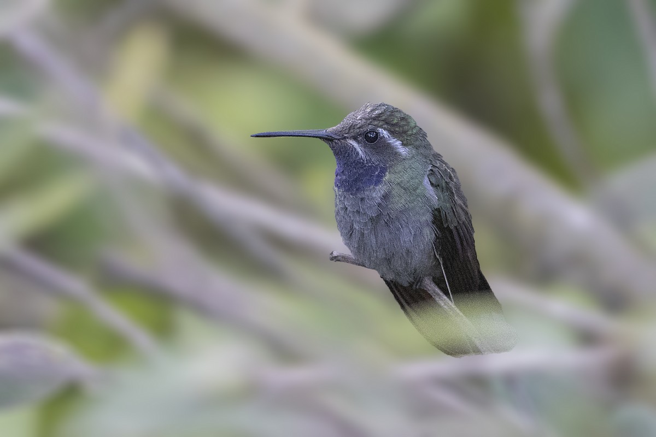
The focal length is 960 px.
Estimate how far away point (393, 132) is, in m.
0.264
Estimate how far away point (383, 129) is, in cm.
26.2
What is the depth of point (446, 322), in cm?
25.5
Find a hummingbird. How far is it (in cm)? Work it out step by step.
Location: (410, 226)
Edges: (345, 117), (483, 352)
Size in the image = √((483 - 345)² + (352 - 117)²) = 273 px
True size ≈ 7.7 cm
Distance = focal length × true size / size in the image = 960 × 7.7 / 273 = 27.1 cm
